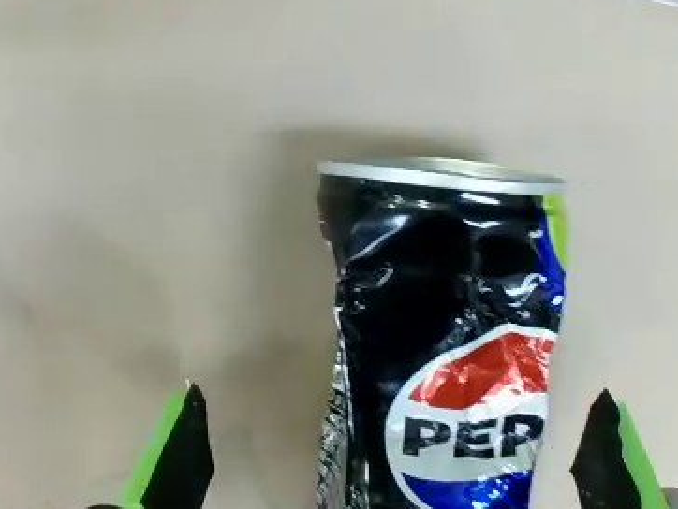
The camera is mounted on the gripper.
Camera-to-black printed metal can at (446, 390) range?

124 millimetres

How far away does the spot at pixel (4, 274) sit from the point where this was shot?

147 millimetres

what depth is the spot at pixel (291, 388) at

167 millimetres

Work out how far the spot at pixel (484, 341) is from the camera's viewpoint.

122 millimetres

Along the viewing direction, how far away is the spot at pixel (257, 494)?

172 millimetres

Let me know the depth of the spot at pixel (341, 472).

132 millimetres

